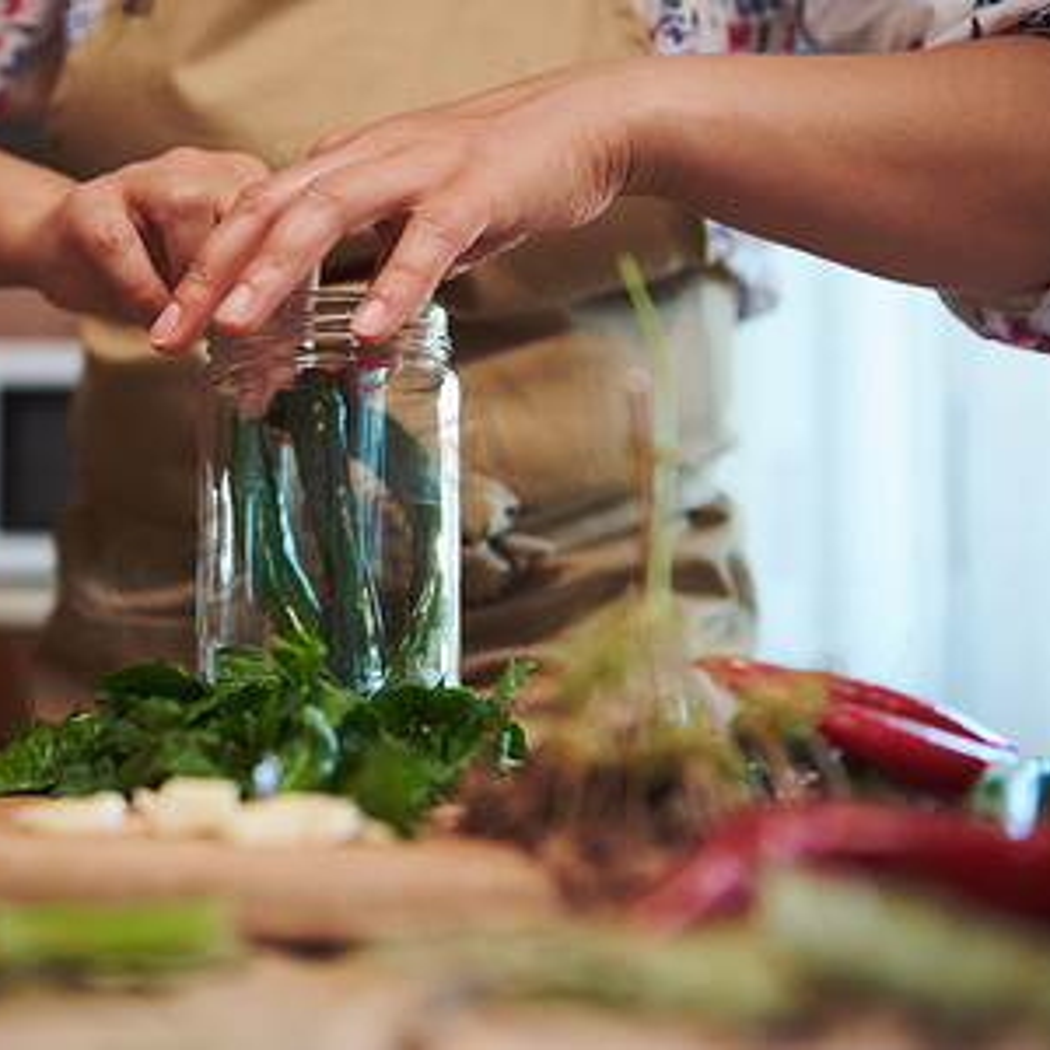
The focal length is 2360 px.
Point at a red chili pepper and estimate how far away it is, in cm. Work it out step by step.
Location: (880, 726)
Edges: (698, 659), (1009, 761)
Size in the image = sqrt((1009 - 698)^2 + (761 - 659)^2) = 327 px
Actual size: about 10.9 cm
Distance from the camera = focal length * actual size / size in the image = 2360 * 10.9 / 327 = 78.7 cm
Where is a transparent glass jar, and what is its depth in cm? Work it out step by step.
Location: (330, 495)
Edges: (316, 292), (348, 687)
Size in the image = sqrt((348 - 316)^2 + (687 - 292)^2) = 396 px
Actual size: about 14.6 cm
Distance from the camera = focal length * actual size / size in the image = 2360 * 14.6 / 396 = 87.0 cm
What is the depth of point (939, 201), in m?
0.898
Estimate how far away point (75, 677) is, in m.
1.120
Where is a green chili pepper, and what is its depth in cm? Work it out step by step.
Location: (334, 526)
Edges: (309, 372), (365, 691)
Size in the image = sqrt((365 - 309)^2 + (691 - 372)^2) = 324 px
Actual size: about 11.7 cm
Distance from the camera = focal length * actual size / size in the image = 2360 * 11.7 / 324 = 85.2 cm
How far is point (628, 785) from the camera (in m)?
0.649
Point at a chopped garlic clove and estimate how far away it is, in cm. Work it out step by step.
Location: (299, 820)
Edges: (232, 827), (365, 820)
Size in the image = sqrt((365 - 232)^2 + (827 - 820)^2) = 133 px
Actual size: about 3.7 cm
Distance from the camera = focal length * actual size / size in the image = 2360 * 3.7 / 133 = 65.7 cm
